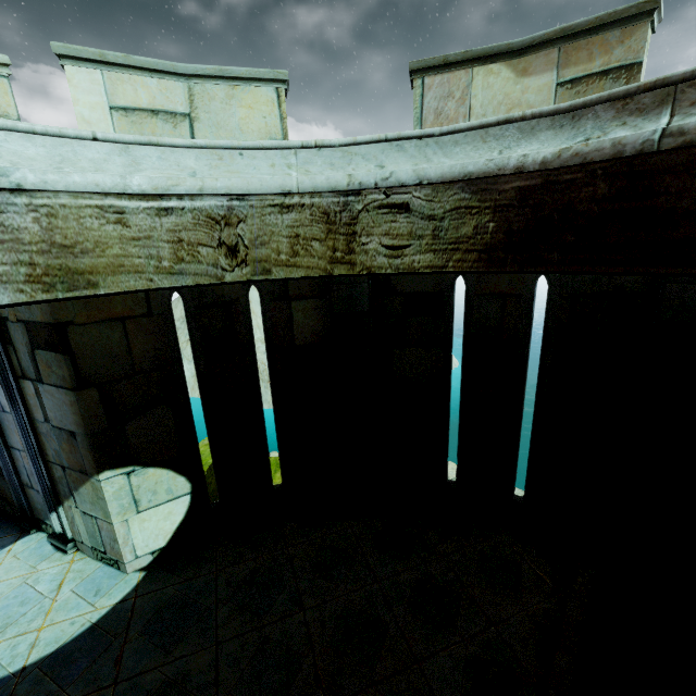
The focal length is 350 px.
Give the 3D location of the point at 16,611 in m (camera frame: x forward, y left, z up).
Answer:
(4.16, 3.96, -3.15)

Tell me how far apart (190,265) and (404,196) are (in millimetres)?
1087

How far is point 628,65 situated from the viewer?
3166mm

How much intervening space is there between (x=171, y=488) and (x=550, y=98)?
6341 mm

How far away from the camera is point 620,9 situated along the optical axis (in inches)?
120

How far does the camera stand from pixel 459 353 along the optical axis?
56750mm

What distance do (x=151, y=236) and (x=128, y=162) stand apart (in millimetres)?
320

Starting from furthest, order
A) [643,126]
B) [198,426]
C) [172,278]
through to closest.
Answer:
1. [198,426]
2. [172,278]
3. [643,126]

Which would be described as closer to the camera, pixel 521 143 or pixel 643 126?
pixel 643 126

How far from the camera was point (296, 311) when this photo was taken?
4688 millimetres

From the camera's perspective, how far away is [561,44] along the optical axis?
3.36 meters

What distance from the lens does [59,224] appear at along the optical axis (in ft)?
4.55

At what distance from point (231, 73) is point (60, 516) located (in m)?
6.01

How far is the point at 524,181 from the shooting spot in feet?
4.87

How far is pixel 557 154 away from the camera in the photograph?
1.37m

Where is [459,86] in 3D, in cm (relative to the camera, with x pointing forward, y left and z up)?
(379, -121, 285)

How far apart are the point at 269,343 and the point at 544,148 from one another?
3831 mm

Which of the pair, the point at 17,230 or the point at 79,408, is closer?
the point at 17,230

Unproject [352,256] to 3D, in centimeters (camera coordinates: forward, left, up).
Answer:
(182, -3, 48)

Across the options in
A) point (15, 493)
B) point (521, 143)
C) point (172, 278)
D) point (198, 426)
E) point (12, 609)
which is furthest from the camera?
point (198, 426)

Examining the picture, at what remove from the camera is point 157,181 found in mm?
1515

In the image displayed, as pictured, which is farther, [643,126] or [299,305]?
[299,305]

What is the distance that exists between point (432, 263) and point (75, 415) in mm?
4316
